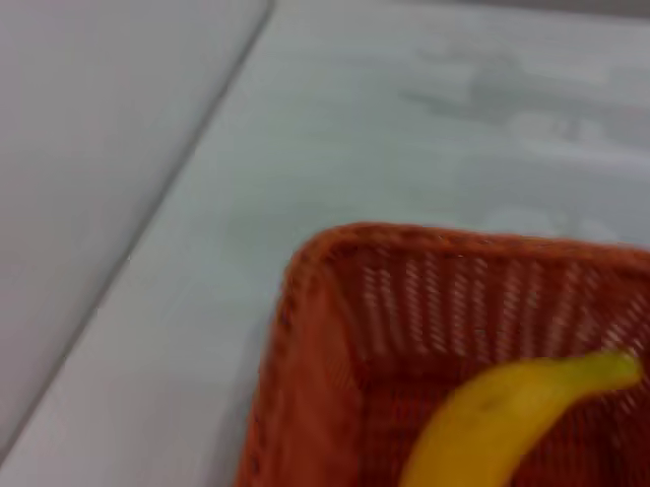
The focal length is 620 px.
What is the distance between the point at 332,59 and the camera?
724 mm

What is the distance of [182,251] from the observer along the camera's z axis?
0.563m

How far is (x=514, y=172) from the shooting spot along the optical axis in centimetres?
59.2

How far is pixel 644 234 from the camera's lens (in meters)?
0.536

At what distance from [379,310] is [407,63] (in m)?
0.377

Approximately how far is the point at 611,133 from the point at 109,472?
54.3 centimetres

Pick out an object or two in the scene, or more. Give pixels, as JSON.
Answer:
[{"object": "banana", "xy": [517, 407]}]

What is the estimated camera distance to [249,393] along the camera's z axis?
47.4cm

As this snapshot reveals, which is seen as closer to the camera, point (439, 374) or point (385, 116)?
point (439, 374)

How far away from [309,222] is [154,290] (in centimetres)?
15.1

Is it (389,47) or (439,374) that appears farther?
(389,47)

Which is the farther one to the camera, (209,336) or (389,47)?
(389,47)

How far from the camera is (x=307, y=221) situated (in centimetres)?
57.5

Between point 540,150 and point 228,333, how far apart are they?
1.145 feet

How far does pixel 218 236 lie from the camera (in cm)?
57.0

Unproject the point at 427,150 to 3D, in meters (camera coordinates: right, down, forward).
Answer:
(0.109, -0.096, 0.619)

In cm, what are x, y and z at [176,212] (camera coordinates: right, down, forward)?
(-13.6, -3.2, 59.3)

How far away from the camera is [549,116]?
2.089ft
